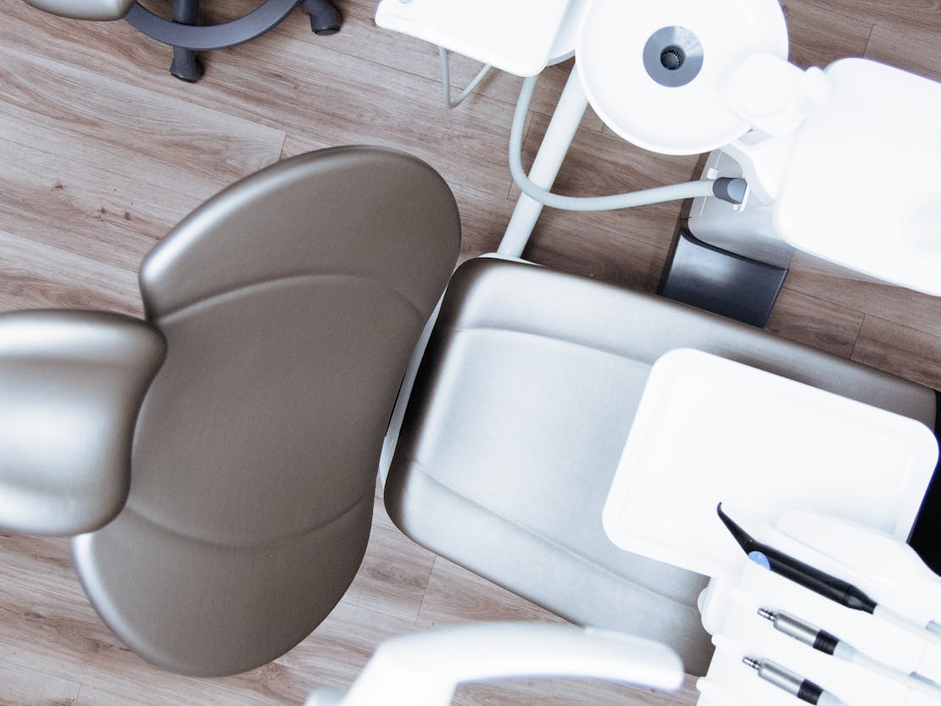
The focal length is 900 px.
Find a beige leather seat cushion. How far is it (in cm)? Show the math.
Location: (568, 438)
Edges: (390, 481), (928, 390)
Size in the image = √((928 - 390)² + (481 - 390)²) = 546 px
Physical size ≈ 61.6 cm
Distance from the camera = focal length × physical size / size in the image = 900 × 61.6 / 546 = 101.5 cm
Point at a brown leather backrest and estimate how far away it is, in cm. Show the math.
Location: (270, 403)
Edges: (170, 668), (366, 147)
Size in the image = √((366 - 170)² + (668 - 147)²) = 557 px
Physical size ≈ 52.8 cm
Distance from the camera = focal length × physical size / size in the image = 900 × 52.8 / 557 = 85.3 cm
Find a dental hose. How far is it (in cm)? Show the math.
Location: (603, 199)
Edges: (509, 152), (737, 202)
Size in the image = √((737 - 509)² + (202 - 152)²) = 233 px
Physical size ≈ 31.2 cm
Distance from the camera = focal length × physical size / size in the image = 900 × 31.2 / 233 = 120.5 cm
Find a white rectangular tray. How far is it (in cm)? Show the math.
Location: (756, 461)
Edges: (620, 467), (936, 451)
Size in the image = √((936 - 620)² + (467 - 451)²) = 316 px
Physical size ≈ 32.9 cm
Distance from the camera = focal length × physical size / size in the image = 900 × 32.9 / 316 = 93.7 cm
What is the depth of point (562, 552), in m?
1.024
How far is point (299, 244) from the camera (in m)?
0.858
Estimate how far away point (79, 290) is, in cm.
145.8
